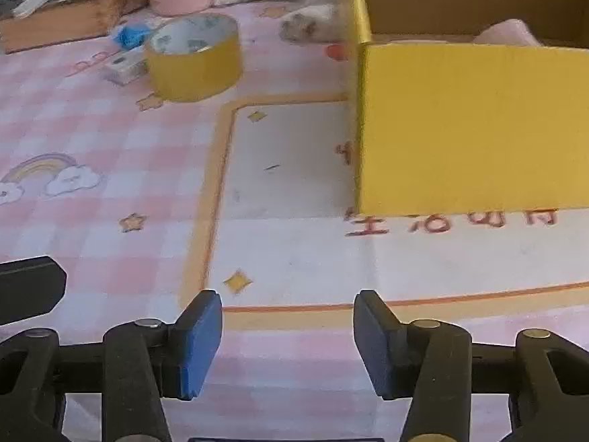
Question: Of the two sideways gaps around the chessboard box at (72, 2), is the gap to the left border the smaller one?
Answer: yes

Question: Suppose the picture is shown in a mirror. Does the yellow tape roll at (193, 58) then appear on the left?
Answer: no

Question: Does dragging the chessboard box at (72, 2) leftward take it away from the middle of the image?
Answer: yes

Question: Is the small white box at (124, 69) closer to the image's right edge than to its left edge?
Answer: no

